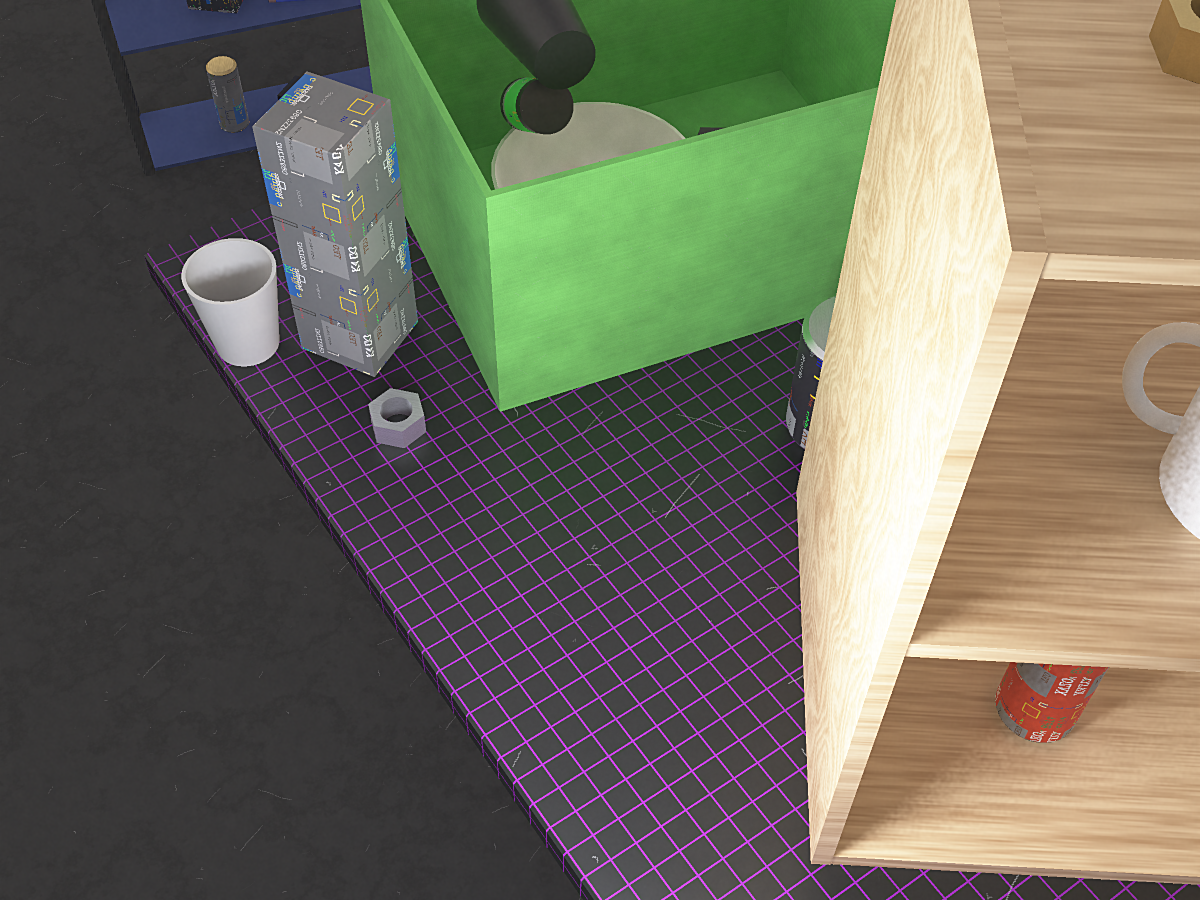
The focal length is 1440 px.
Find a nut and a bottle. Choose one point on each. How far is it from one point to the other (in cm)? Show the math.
Nut: at (395, 406), depth ≈ 110.9 cm
Bottle: at (536, 106), depth ≈ 112.0 cm
Offset in the image plane ≈ 25.7 cm
Depth offset = 112.0 − 110.9 = 1.1 cm
Total distance = √(offset in the image plane² + depth offset²) = √(25.7² + 1.1²) = 25.7 cm
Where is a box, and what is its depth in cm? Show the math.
Position in the image: (339, 219)
Edges: (276, 232), (404, 216)
Span in the image = √((404 − 276)² + (232 − 216)²) = 129 px
Actual span ≈ 9.4 cm
Distance = focal length × actual span / span in the image = 1440 × 9.4 / 129 = 104.9 cm
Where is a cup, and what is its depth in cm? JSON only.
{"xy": [542, 38], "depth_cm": 107.0}
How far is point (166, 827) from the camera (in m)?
1.811
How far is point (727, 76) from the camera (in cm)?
135.9
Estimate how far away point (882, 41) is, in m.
1.189
